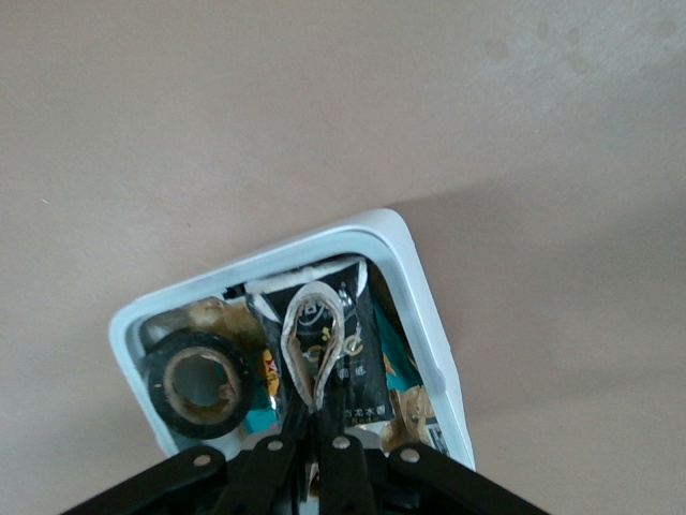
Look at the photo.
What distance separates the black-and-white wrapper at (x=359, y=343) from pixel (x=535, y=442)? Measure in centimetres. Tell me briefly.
roughly 21 cm

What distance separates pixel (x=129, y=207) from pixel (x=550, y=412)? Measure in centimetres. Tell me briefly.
roughly 34 cm

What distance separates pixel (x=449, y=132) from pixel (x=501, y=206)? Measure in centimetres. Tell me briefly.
roughly 6 cm

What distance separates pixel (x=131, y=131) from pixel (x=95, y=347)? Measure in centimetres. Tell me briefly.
roughly 19 cm

